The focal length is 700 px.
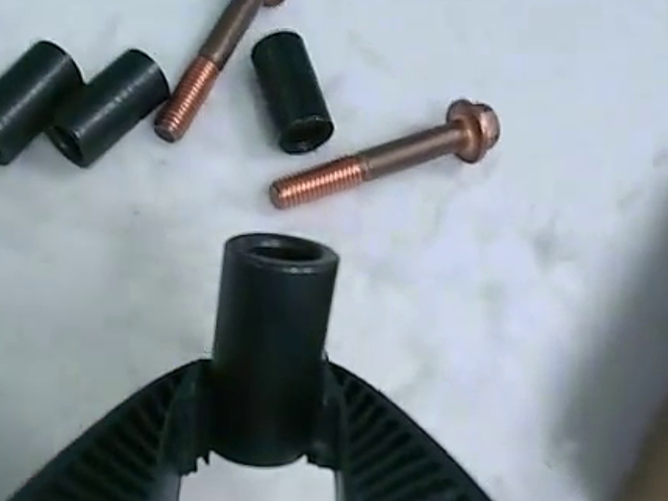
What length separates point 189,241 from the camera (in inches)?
7.72

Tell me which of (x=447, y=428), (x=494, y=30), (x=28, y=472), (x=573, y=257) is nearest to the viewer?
(x=28, y=472)

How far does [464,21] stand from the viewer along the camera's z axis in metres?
0.26

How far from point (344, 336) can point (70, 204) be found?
0.09m

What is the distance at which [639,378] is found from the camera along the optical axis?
0.21 meters

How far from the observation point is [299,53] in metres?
0.22

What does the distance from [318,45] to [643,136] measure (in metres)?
0.12

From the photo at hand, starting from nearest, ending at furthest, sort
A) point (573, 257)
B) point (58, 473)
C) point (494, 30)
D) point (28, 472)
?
point (58, 473) < point (28, 472) < point (573, 257) < point (494, 30)

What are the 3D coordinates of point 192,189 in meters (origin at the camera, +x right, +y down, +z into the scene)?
(-0.042, -0.018, 0.204)

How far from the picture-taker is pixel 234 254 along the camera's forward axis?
0.11 meters

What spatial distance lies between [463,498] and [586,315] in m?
0.14

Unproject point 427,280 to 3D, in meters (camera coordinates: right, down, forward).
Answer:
(0.027, 0.009, 0.207)

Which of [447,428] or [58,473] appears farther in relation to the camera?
[447,428]

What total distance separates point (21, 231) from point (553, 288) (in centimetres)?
15.4

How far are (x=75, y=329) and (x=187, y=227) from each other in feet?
0.14

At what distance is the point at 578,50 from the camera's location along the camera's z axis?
26.4 centimetres

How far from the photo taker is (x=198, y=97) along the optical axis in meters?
0.21

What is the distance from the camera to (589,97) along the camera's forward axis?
25.4cm

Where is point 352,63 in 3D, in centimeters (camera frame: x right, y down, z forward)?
(0.6, -6.3, 23.9)

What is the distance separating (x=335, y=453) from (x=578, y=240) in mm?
144

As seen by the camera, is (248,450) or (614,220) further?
(614,220)

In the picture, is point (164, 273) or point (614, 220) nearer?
point (164, 273)

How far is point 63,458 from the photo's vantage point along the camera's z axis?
95 millimetres
